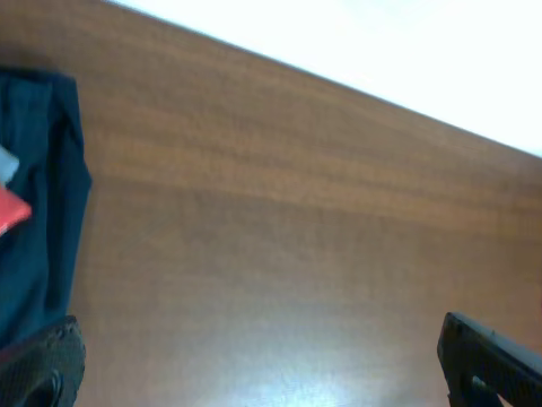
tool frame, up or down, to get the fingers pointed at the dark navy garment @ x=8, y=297 down
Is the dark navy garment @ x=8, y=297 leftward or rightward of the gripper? left
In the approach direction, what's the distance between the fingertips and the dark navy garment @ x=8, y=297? 11.2 cm
